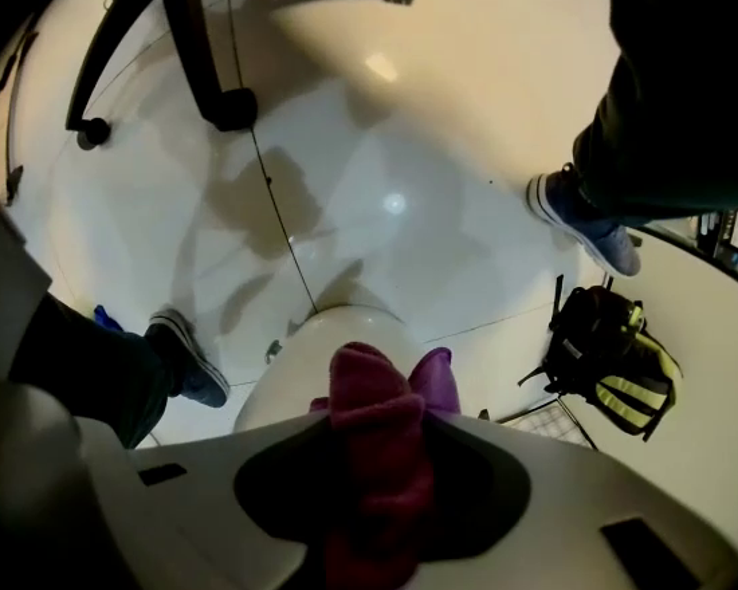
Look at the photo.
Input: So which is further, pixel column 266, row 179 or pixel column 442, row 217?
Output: pixel column 442, row 217
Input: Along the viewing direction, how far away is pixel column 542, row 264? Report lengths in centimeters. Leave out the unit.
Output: 38.8
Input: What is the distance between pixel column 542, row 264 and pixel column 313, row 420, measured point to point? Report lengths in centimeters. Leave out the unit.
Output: 55.2
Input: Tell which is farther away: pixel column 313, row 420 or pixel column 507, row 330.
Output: pixel column 507, row 330
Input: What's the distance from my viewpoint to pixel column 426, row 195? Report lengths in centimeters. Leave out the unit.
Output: 30.9
